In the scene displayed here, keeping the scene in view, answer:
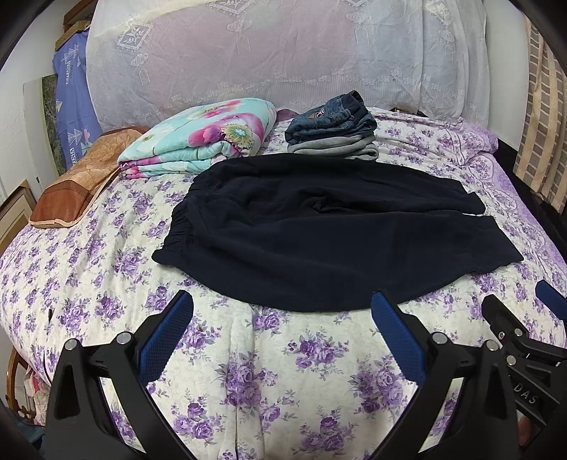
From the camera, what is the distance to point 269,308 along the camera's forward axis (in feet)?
0.815

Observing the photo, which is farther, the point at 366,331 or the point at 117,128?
the point at 117,128

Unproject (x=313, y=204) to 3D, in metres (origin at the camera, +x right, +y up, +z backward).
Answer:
(0.056, 0.049, -0.381)

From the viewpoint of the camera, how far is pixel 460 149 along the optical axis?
56.5 centimetres

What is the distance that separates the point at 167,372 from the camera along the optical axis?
0.563 ft

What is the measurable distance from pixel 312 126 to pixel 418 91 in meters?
0.532

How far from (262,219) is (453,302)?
32.1 cm

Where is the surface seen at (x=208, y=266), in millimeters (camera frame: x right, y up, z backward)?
(-95, -44, -270)

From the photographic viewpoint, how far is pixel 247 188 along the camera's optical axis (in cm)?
38.2

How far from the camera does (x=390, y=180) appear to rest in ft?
1.487

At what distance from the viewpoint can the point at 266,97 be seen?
71.8 cm

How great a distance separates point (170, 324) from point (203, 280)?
0.185m

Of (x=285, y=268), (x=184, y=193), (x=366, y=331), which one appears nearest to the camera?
(x=366, y=331)

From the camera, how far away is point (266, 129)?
24.41 inches

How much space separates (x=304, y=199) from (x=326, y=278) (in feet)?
0.558

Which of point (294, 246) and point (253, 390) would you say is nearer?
point (253, 390)

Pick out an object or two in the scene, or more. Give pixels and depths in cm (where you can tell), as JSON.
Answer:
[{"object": "folded floral blanket", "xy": [202, 142], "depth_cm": 46.5}, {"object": "orange pillow", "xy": [78, 177]}, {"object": "purple floral bedspread", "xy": [291, 372], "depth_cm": 18.8}, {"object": "lace-covered headboard", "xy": [284, 53]}]

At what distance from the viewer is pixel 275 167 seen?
45.3 cm
